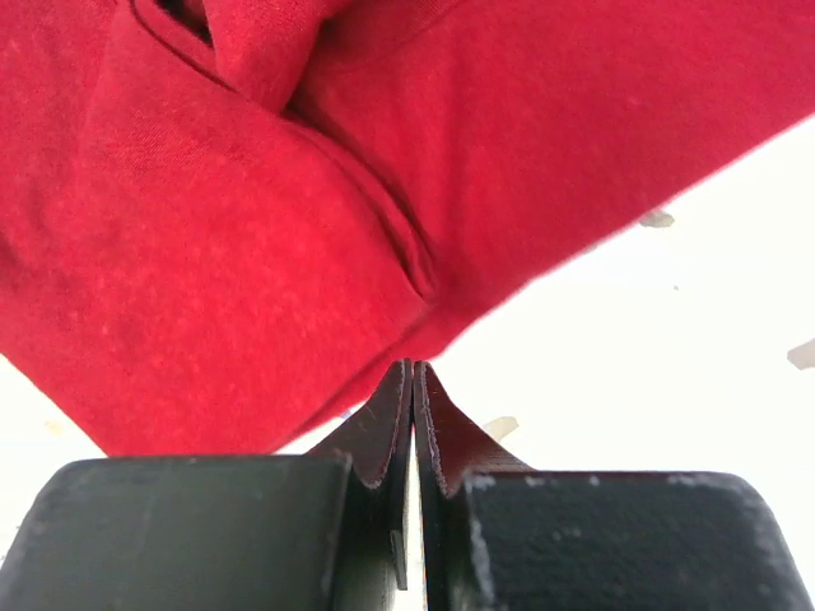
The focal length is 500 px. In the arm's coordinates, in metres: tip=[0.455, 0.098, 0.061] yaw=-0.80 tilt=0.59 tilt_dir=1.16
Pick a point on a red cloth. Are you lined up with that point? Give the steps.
Red cloth: pixel (261, 215)
Where the gripper would land: (441, 325)
Offset right in the image: about -0.070 m
Offset up in the image: about 0.039 m
Image right, in the arm's axes = (cos(yaw), sin(yaw)) = (cos(-0.80), sin(-0.80)) = (0.697, -0.717)
Image up, in the arm's axes = (-sin(yaw), cos(yaw)) = (0.717, 0.697)
Move = offset right * image right + offset up * image up = -0.070 * (0.697, -0.717) + 0.039 * (0.717, 0.697) = (-0.021, 0.077) m
Target = tip + move = (0.455, 0.098) + (-0.021, 0.077) = (0.434, 0.175) m
Length of the move = sqrt((-0.021)^2 + 0.077^2) = 0.080 m
Lined up (within 0.02 m)? 0.080 >= 0.02, so no
